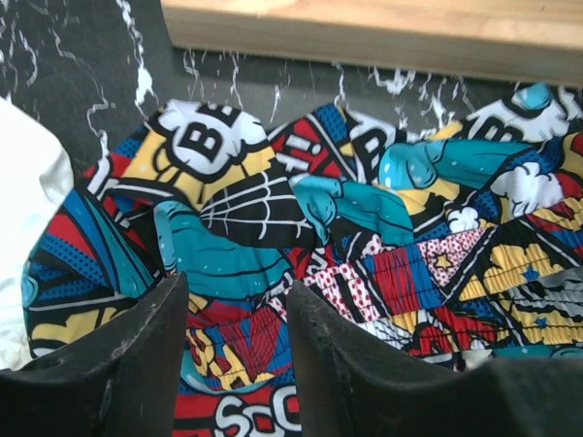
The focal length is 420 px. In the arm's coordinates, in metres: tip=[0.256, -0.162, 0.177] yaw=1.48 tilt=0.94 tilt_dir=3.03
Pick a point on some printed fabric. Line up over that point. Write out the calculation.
Printed fabric: at (469, 235)
Where the gripper would land: (231, 278)
Error right in the image ≈ 0.144 m
Error up in the image ≈ 0.026 m
Image right, in the arm's axes = (cos(yaw), sin(yaw)) = (cos(1.48), sin(1.48)) = (0.091, 0.996)
Image up, in the arm's axes = (-sin(yaw), cos(yaw)) = (-0.996, 0.091)
Move = error right * image right + error up * image up = 0.144 * (0.091, 0.996) + 0.026 * (-0.996, 0.091) = (-0.013, 0.146) m
Goal = tip + move = (0.256, -0.162) + (-0.013, 0.146) = (0.243, -0.016) m
Length of the move = sqrt((-0.013)^2 + 0.146^2) = 0.147 m
Lined up to begin with (within 0.02 m)? 0.147 >= 0.02, so no
